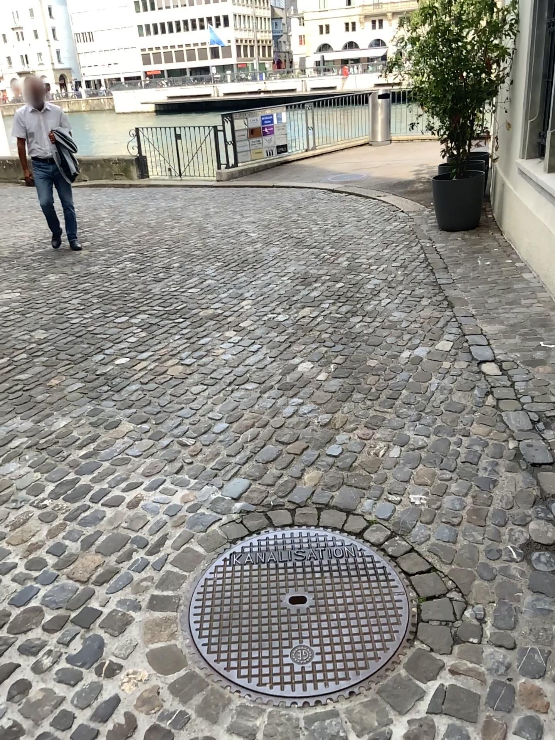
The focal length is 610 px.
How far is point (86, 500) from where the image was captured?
250 centimetres

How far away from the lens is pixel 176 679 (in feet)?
5.59

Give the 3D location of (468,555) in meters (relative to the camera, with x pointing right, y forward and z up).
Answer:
(0.65, 2.09, -0.66)

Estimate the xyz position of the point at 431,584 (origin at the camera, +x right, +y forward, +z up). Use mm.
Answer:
(497, 1977, -715)

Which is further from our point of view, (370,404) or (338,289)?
(338,289)

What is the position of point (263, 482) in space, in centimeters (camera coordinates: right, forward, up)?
(-5, 256, -50)

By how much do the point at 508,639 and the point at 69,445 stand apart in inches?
81.4

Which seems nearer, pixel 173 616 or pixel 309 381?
pixel 173 616

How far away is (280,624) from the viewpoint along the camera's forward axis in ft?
6.14

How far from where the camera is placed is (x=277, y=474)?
261 cm

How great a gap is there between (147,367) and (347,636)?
90.2 inches

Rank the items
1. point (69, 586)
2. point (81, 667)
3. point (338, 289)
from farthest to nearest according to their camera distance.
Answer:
point (338, 289), point (69, 586), point (81, 667)

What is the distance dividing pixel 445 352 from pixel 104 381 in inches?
79.8

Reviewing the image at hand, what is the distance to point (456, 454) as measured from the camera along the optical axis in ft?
8.77

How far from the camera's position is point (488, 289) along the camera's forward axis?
15.5 feet

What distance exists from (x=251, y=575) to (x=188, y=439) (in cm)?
97

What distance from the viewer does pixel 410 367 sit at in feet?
11.6

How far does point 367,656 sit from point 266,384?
1852 mm

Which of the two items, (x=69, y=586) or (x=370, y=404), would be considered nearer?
(x=69, y=586)

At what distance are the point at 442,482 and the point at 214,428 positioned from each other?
1112 millimetres

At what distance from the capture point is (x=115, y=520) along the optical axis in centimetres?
237

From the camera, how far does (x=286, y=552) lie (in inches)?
85.0

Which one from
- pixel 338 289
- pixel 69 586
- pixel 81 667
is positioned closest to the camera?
pixel 81 667
